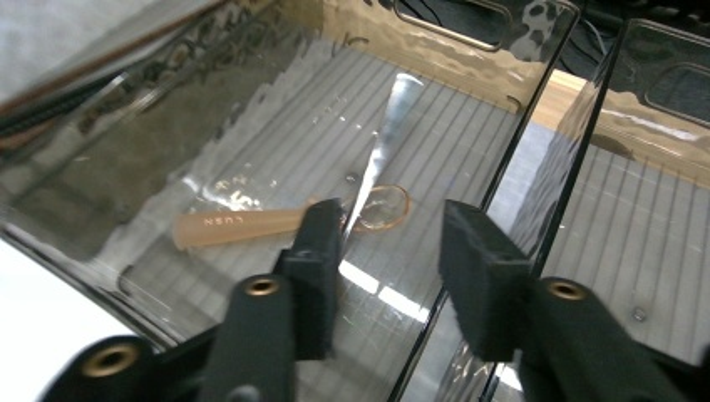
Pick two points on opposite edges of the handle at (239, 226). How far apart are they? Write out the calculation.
Real size ~ 1.6 cm
Edges: (237, 212), (241, 240)
Size in pixels = sqrt((241 - 237)**2 + (240 - 212)**2) = 28 px
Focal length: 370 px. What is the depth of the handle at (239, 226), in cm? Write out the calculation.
Distance = focal length * real size / size in pixels = 370 * 1.6 / 28 = 21.1 cm
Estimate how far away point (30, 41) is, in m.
0.263
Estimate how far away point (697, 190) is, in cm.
23.3
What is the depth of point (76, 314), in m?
0.186
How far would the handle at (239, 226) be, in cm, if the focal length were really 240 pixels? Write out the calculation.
Distance = focal length * real size / size in pixels = 240 * 1.6 / 28 = 13.7 cm
